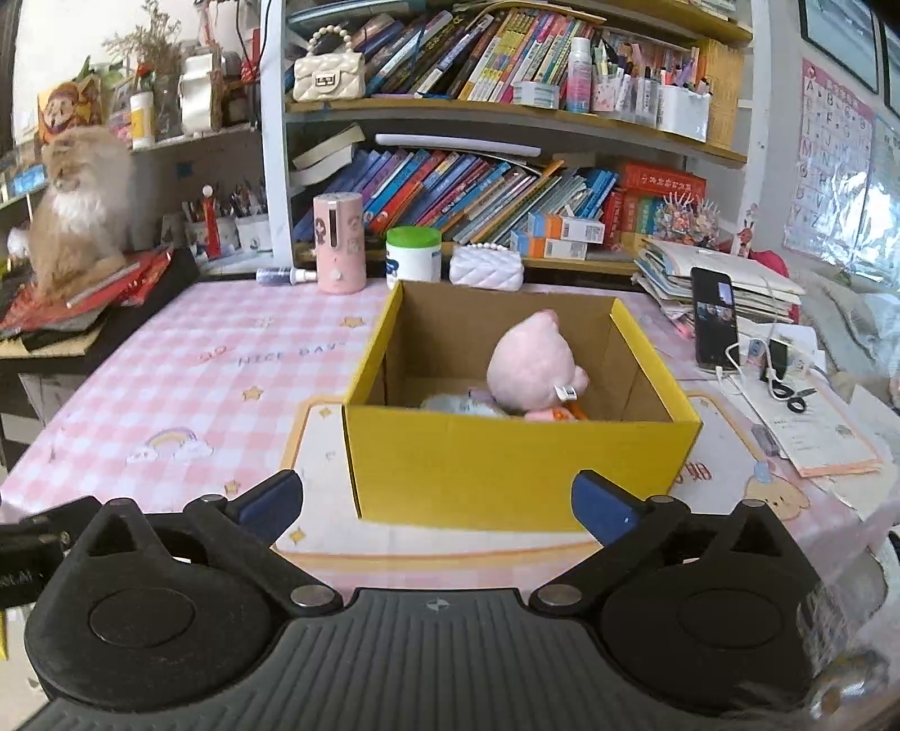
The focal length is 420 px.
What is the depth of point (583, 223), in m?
0.743
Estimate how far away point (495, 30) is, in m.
0.585
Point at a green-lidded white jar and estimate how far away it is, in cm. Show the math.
Location: (414, 253)
Endpoints: (386, 257), (442, 255)
Size in the image = sqrt((442 - 386)^2 + (257 - 255)^2) = 56 px
Real size: about 9.1 cm
Depth = focal length * real size / size in the image = 420 * 9.1 / 56 = 68.2 cm
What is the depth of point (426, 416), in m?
0.254
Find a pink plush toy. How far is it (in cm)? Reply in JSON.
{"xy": [535, 366], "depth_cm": 34.2}
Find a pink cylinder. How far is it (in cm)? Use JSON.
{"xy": [338, 242], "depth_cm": 64.8}
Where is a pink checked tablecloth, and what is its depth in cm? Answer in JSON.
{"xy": [186, 394], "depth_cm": 45.0}
